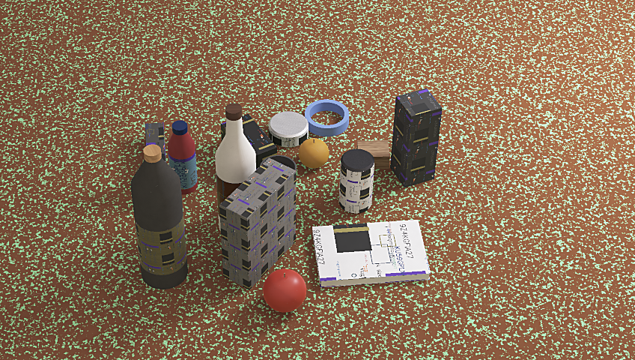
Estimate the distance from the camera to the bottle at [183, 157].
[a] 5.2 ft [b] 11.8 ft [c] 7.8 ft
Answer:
[c]
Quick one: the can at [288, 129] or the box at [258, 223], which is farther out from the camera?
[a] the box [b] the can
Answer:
[b]
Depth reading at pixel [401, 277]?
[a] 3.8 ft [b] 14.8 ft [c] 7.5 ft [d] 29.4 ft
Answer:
[c]
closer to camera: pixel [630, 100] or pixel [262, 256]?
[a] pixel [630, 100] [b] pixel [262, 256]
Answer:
[b]
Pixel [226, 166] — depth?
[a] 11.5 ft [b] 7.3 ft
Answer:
[b]
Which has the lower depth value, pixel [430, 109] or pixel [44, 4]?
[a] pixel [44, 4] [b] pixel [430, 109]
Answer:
[b]
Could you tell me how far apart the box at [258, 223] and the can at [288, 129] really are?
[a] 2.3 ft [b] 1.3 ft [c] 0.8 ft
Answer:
[b]
